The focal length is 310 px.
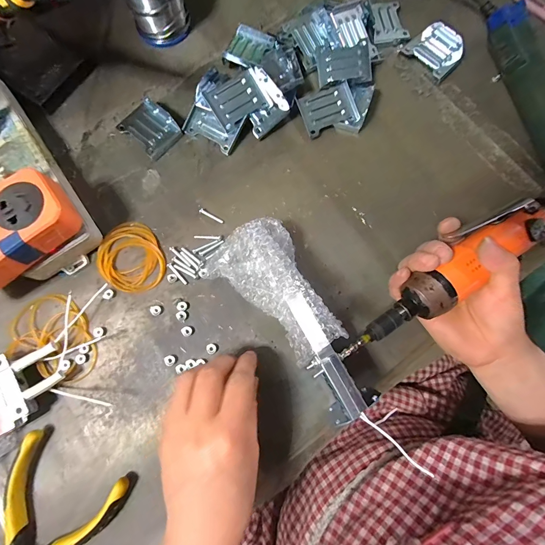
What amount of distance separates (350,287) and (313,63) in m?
0.259

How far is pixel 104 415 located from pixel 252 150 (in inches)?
11.88

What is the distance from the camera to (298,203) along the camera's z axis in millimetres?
325

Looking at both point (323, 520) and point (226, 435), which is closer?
point (226, 435)

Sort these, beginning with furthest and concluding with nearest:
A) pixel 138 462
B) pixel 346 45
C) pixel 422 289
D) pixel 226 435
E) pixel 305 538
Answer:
pixel 346 45 → pixel 305 538 → pixel 138 462 → pixel 422 289 → pixel 226 435

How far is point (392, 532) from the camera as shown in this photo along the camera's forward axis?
0.240 m

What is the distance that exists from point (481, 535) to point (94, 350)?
12.78 inches

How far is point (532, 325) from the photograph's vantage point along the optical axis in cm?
103.5

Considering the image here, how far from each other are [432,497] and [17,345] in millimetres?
390

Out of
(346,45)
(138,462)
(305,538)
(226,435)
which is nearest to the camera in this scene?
(226,435)

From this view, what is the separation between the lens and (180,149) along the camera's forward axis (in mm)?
338

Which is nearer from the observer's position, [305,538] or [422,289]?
[422,289]

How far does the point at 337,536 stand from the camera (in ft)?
0.877

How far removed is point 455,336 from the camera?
0.859ft

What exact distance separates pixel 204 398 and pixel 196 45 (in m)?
0.396

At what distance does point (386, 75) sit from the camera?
360mm

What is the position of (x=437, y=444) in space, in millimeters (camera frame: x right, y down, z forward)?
(146, 152, 270)

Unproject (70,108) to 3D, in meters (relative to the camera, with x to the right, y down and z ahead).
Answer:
(-0.229, -0.186, 0.348)

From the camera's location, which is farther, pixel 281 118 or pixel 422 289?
pixel 281 118

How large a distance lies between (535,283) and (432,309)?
110.7 centimetres

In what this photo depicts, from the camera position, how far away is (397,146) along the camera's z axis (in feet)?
1.145

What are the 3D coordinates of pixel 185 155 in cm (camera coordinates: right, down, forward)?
(-9.6, -12.8, 33.7)

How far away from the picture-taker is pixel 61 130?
341 mm
